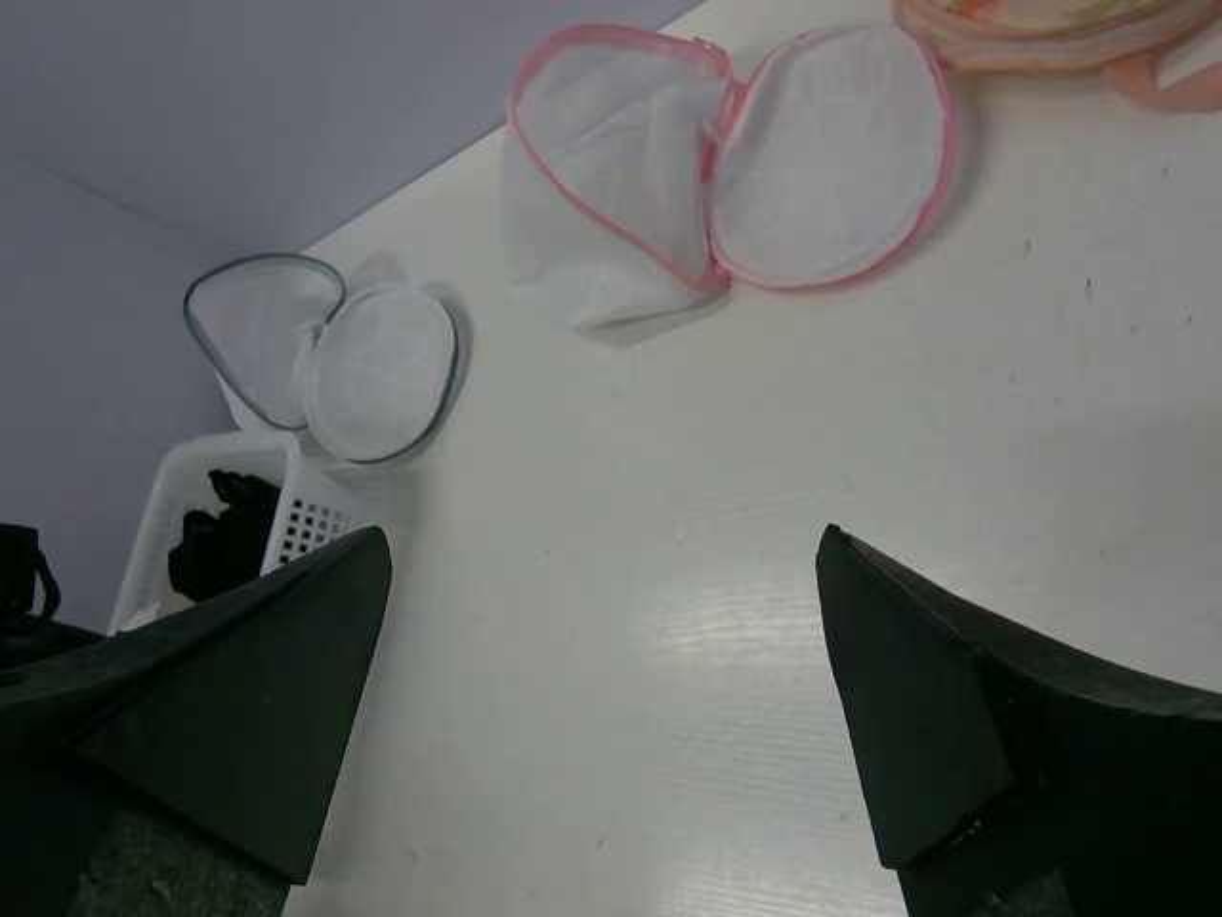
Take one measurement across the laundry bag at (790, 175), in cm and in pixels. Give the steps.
True size ≈ 25.8 cm
Edge pixels: (502, 177), (949, 174)
Apparent size = √((949 - 502)² + (177 - 174)²) = 447 px
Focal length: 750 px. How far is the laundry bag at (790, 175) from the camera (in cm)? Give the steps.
Depth = focal length × true size / apparent size = 750 × 25.8 / 447 = 43.3 cm
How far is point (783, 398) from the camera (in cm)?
42.5
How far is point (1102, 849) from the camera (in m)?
0.061
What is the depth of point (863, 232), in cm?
40.7
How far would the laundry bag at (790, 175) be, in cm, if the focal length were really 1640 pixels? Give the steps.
Depth = focal length × true size / apparent size = 1640 × 25.8 / 447 = 94.7 cm
